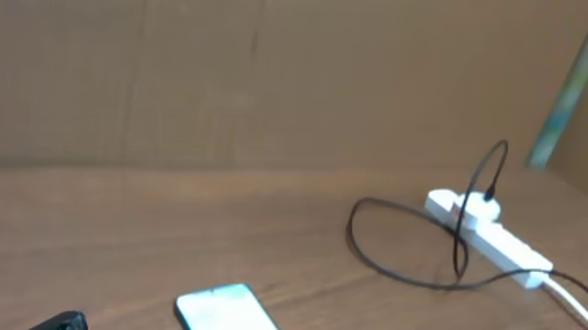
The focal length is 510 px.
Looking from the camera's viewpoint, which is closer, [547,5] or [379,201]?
[379,201]

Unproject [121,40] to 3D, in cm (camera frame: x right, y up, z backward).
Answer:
(-19.8, 14.5, -61.0)

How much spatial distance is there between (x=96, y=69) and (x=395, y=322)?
17.42 inches

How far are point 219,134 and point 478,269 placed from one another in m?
0.40

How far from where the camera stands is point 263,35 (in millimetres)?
675

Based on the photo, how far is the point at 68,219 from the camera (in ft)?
1.85

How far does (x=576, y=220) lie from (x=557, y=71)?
0.29 metres

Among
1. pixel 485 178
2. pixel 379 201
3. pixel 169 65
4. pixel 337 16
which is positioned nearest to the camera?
pixel 169 65

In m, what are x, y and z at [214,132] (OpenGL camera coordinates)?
(-0.107, 0.044, -0.717)

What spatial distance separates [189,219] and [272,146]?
7.86 inches

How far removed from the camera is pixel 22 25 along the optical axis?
566 millimetres

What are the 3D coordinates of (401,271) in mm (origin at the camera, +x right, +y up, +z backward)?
(132, -129, -612)

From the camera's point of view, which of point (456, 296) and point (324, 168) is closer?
point (456, 296)

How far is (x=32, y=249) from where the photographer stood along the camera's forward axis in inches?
20.09

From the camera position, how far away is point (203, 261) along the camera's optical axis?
1.798 feet

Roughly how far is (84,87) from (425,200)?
511mm

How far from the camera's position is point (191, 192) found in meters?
0.67

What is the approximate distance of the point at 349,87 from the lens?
772mm

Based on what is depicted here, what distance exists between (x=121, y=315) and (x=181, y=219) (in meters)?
0.17

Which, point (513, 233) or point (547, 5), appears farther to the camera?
point (547, 5)

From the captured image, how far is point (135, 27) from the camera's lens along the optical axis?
609mm

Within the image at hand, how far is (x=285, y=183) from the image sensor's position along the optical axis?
0.75 meters

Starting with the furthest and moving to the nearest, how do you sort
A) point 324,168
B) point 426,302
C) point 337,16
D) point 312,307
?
point 324,168, point 337,16, point 426,302, point 312,307
